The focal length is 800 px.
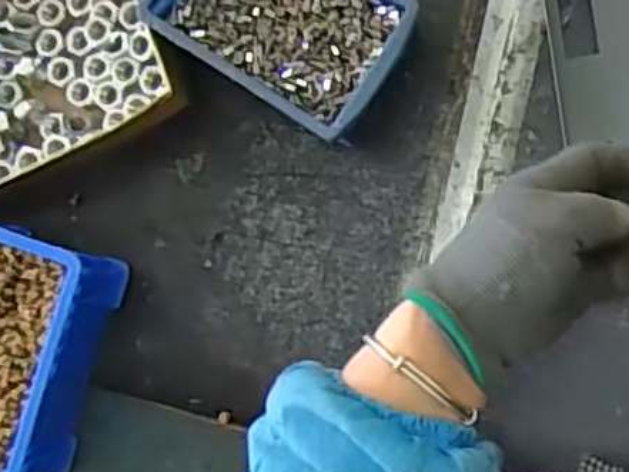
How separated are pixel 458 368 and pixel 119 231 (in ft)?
0.911

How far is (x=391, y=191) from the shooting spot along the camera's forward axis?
1.635ft

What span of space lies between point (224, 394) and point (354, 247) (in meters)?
0.120

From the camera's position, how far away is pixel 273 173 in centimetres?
52.2

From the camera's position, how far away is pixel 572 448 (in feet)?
1.458

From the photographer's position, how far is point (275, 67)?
49.3cm

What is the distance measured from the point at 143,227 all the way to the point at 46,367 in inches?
4.02

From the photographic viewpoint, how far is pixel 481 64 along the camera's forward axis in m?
0.490

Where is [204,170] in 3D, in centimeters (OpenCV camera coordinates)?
(-6.5, -4.1, 53.4)

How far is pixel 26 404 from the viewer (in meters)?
0.487

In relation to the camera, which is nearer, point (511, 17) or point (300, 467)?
point (300, 467)

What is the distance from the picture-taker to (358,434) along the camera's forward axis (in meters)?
0.325

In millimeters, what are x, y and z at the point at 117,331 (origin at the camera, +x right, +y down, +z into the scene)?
(-117, 60, 538)

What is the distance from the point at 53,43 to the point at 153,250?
147 mm

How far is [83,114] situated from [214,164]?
8.6 cm

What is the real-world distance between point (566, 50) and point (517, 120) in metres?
0.052

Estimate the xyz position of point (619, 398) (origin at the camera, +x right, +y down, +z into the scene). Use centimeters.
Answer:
(17.6, 9.5, 43.9)

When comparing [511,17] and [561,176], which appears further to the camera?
[511,17]

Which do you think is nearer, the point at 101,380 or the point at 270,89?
the point at 270,89

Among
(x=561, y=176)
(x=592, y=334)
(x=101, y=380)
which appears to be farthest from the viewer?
(x=101, y=380)

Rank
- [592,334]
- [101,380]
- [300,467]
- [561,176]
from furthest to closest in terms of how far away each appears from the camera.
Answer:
1. [101,380]
2. [592,334]
3. [561,176]
4. [300,467]

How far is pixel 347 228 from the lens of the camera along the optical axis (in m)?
0.503

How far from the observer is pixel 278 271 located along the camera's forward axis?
512 mm
